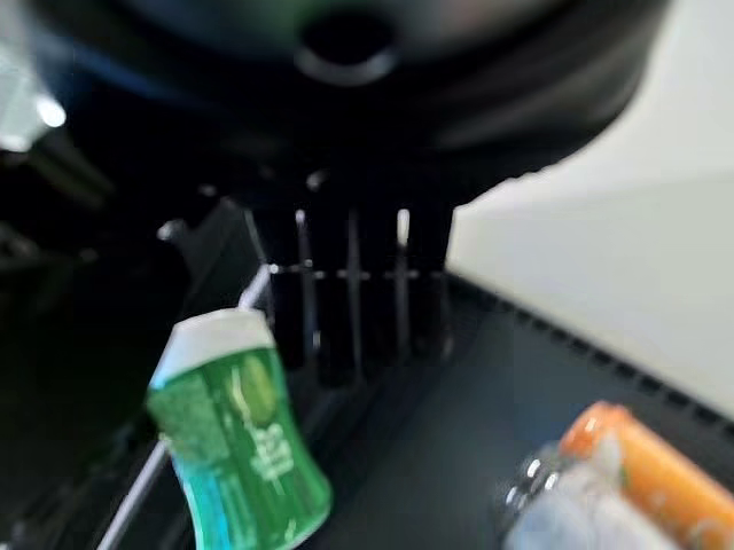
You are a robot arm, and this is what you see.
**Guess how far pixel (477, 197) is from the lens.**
0.074 m.

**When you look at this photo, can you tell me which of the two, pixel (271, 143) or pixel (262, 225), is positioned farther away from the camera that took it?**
Pixel (262, 225).

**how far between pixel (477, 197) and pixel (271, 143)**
0.044 m.

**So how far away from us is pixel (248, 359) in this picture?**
0.085 m.

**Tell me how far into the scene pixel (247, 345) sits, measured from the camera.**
0.086 m.

